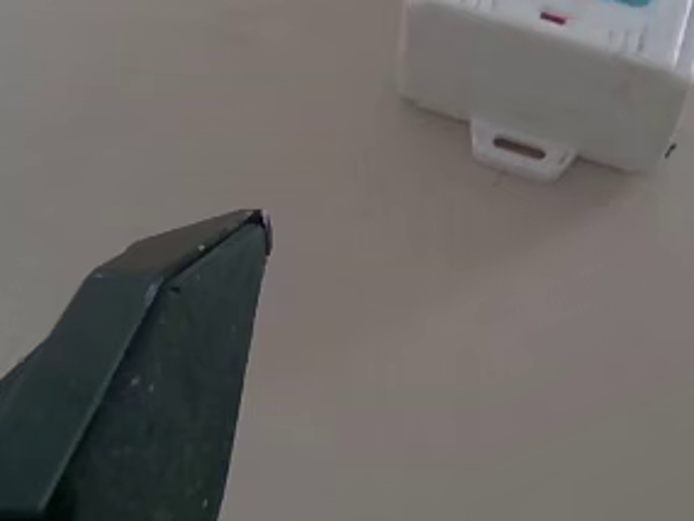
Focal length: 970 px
Can you tell how far the surface at (636,132) is from the camera?
Answer:
18.4 centimeters
Can you tell how far the surface at (410,402) is from the camera?
Answer:
17.5 centimeters
Can you tell how far the surface at (422,66) is from the camera?
Answer:
19.0 centimeters
